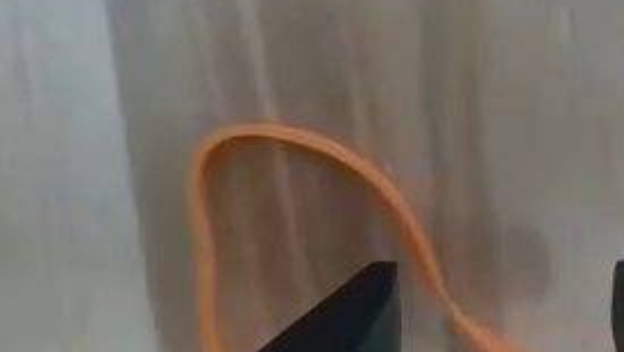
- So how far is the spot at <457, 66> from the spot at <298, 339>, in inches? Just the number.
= 2.0
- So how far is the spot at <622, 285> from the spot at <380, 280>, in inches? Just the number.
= 1.3
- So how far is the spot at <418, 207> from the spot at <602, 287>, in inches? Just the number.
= 1.3
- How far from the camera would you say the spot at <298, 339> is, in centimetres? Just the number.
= 8.0
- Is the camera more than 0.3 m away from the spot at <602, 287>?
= No.
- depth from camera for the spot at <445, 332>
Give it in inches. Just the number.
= 4.6
